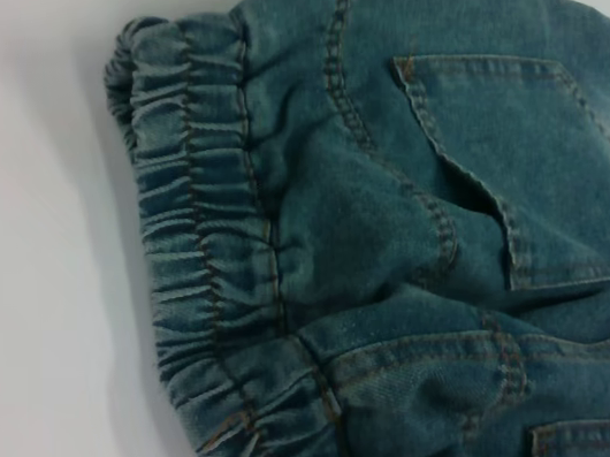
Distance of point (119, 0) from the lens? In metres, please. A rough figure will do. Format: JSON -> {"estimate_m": 0.24}
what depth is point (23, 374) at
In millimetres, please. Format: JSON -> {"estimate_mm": 188}
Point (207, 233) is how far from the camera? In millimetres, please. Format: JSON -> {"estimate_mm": 217}
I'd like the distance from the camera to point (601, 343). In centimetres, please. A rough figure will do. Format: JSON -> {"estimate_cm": 27}
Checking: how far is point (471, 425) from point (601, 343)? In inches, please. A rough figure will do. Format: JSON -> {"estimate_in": 3}
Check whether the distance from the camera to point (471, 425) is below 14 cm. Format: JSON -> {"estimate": false}
